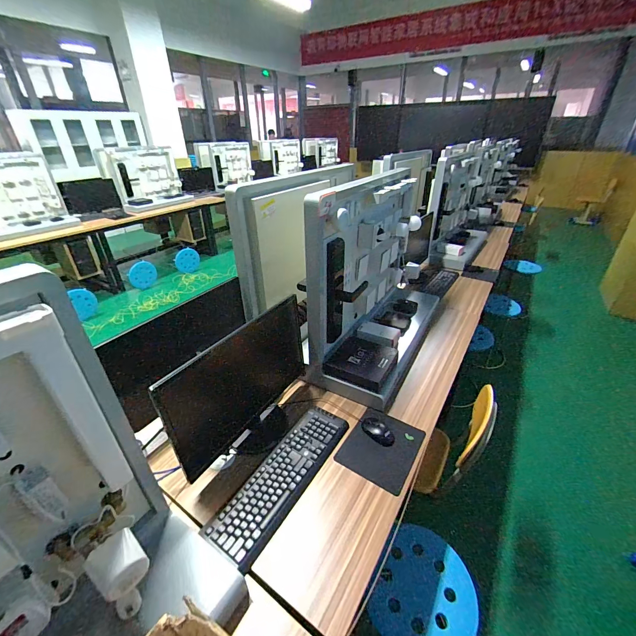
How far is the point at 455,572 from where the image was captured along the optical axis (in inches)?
36.69

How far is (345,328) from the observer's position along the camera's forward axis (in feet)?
4.37

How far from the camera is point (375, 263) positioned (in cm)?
127.5

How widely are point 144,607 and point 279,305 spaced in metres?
0.77

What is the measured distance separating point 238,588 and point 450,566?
679 millimetres

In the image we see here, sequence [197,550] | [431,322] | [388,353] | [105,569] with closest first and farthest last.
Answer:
[105,569]
[197,550]
[388,353]
[431,322]

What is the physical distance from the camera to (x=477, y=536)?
4.140 ft

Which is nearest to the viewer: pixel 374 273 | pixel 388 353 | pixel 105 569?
pixel 105 569

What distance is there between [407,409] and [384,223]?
69.9 cm

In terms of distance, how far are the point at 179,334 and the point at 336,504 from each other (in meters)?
0.67

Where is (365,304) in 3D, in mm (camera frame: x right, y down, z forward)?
(197, -58, 1295)

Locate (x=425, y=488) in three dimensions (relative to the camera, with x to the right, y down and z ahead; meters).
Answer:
(0.459, 0.730, 1.332)

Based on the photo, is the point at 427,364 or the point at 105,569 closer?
the point at 105,569

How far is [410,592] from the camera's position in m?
0.89

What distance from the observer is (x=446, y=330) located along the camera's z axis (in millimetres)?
1577

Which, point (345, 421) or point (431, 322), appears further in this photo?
point (431, 322)

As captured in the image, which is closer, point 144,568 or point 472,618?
point 144,568

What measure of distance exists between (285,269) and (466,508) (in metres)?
1.54

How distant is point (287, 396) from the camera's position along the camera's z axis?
1108 mm

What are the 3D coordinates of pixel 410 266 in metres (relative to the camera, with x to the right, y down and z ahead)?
(0.459, -0.259, 1.545)

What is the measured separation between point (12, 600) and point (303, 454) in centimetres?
60.5

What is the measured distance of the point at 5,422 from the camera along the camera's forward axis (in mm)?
428

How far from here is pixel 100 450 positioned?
491 mm
